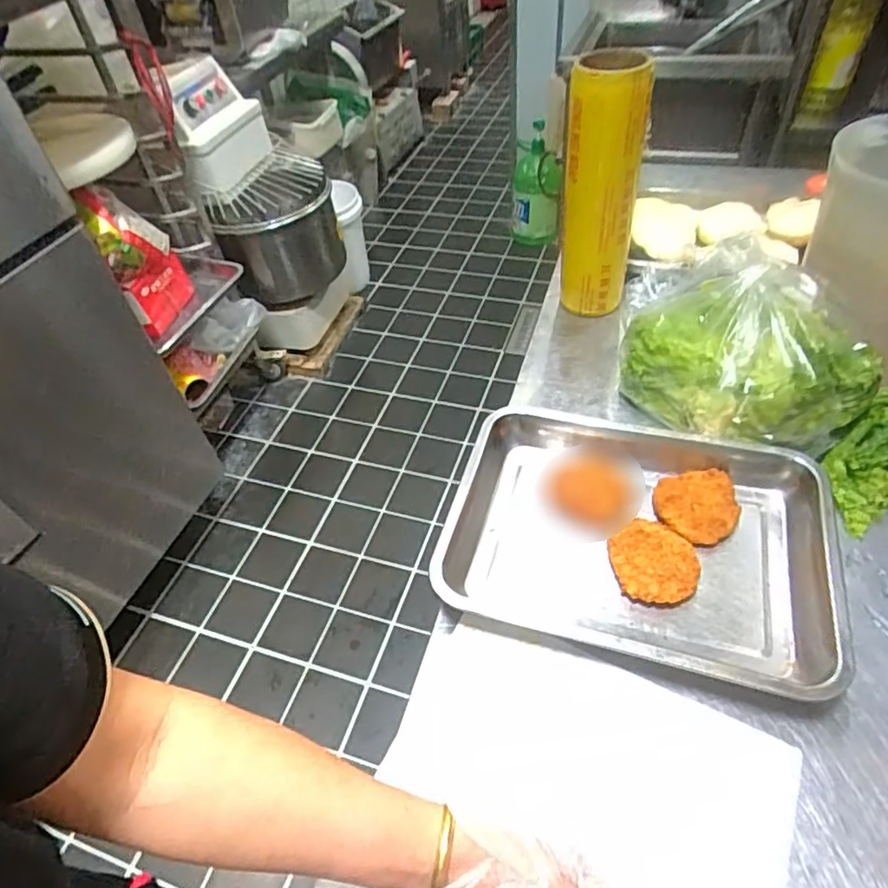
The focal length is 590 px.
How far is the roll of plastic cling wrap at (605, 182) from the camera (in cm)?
78.2
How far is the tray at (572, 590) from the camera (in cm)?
58.5
